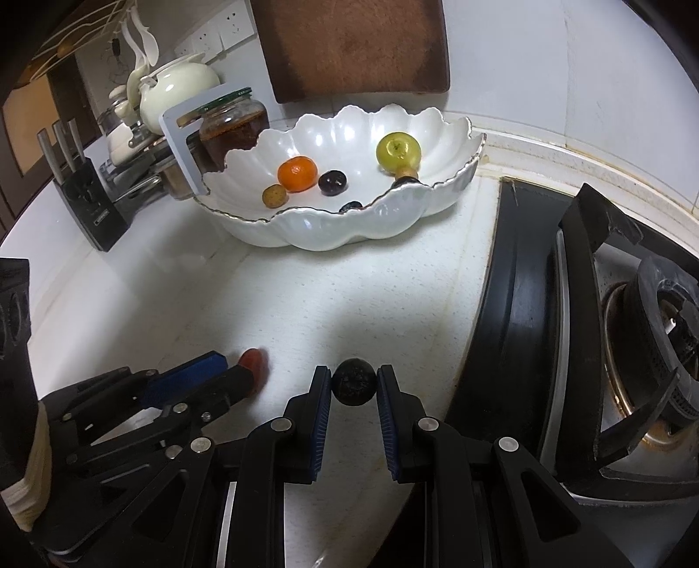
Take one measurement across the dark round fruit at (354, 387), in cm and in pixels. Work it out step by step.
Actual size ≈ 2.2 cm
Opposite edges: (354, 358), (354, 406)
Apparent size = 406 − 358 = 48 px
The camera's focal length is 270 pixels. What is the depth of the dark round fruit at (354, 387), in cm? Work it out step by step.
Distance from the camera = focal length × actual size / apparent size = 270 × 2.2 / 48 = 12.4 cm
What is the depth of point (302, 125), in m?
0.311
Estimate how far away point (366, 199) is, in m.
0.247
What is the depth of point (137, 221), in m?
0.431
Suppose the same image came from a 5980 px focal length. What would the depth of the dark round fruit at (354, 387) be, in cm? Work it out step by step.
Distance from the camera = focal length × actual size / apparent size = 5980 × 2.2 / 48 = 274.1 cm
